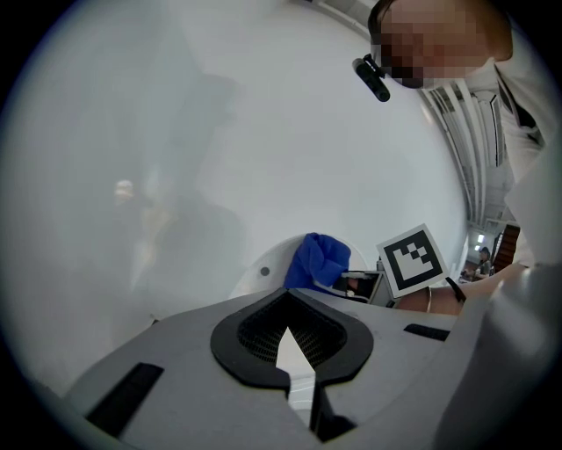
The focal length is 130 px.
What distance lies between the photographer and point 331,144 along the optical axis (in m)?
0.505

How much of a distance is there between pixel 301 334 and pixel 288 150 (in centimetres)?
53.4

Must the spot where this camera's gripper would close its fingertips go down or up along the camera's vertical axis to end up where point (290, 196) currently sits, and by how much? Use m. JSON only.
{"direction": "up", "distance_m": 0.166}

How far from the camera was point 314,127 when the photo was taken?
1.550ft

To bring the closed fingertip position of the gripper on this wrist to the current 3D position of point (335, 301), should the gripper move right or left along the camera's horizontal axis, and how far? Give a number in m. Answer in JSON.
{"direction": "right", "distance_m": 0.029}

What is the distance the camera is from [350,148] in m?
0.531

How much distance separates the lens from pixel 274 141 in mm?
450

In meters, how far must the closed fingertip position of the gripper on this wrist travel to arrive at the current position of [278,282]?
0.132

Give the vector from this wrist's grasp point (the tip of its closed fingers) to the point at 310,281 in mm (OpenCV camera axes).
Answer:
(37, 43, 103)

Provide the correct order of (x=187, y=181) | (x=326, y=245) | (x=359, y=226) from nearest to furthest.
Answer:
(x=326, y=245), (x=187, y=181), (x=359, y=226)

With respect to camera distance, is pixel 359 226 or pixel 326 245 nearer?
pixel 326 245

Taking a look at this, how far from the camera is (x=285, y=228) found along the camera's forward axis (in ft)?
1.755

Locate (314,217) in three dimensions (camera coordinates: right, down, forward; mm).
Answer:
(131, -32, 554)

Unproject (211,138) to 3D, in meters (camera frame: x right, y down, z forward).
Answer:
(-0.261, -0.311, 0.391)

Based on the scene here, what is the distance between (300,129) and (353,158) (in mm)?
280

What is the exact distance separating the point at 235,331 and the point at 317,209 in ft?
1.761

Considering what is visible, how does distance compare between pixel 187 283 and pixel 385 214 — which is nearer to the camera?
pixel 187 283

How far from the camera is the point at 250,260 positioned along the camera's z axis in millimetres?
523

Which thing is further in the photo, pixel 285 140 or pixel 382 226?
pixel 382 226

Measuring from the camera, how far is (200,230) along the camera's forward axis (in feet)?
1.494

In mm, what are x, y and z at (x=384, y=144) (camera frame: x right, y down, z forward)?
(564, -455, 574)

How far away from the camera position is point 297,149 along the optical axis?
47.7 centimetres

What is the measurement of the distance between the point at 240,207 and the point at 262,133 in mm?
293

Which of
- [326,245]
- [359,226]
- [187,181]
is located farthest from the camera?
[359,226]

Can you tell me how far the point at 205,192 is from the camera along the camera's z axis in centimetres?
43.2

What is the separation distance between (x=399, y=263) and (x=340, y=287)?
8.9 centimetres

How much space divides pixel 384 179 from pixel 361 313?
807 millimetres
